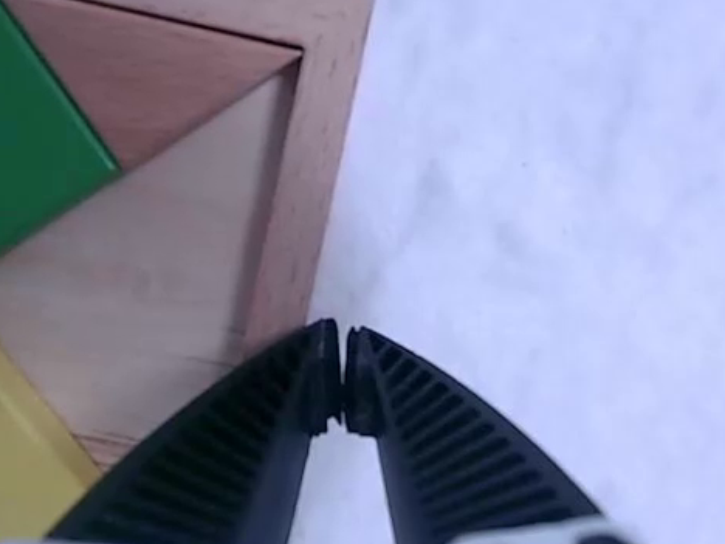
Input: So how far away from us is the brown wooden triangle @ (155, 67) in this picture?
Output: 11.6 centimeters
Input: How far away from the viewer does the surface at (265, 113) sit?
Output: 12.1 centimeters
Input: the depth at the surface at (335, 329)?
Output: 13.0 centimeters
